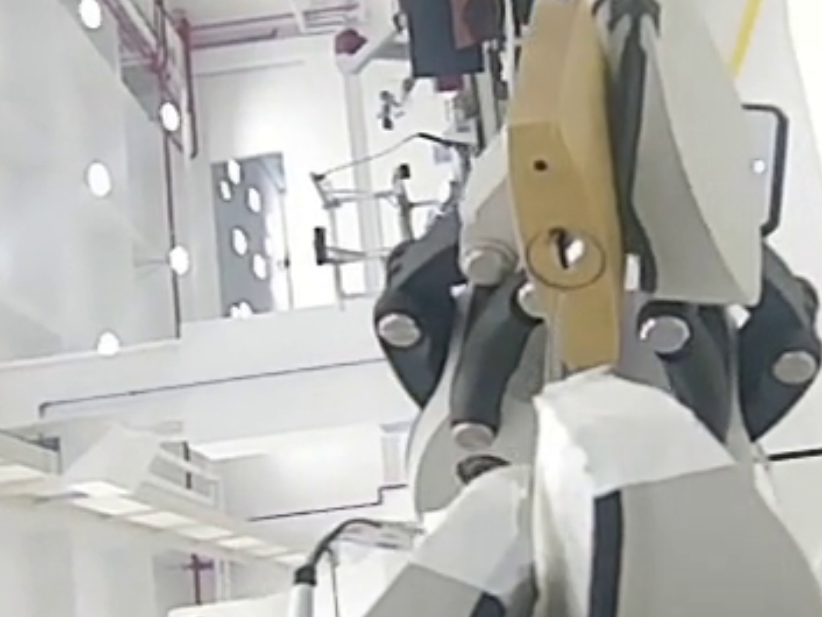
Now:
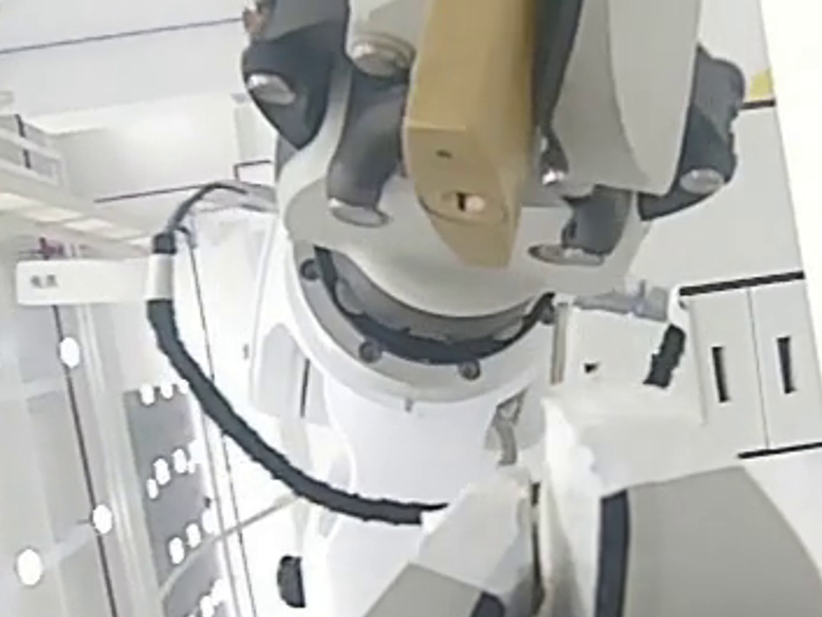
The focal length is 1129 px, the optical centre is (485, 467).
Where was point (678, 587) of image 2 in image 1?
moved
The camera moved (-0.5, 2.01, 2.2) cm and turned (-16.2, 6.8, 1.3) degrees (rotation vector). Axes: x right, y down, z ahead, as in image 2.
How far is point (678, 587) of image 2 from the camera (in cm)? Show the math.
In image 1: it moved, so can't triangulate
Depth by eye ≈ 11.4 cm
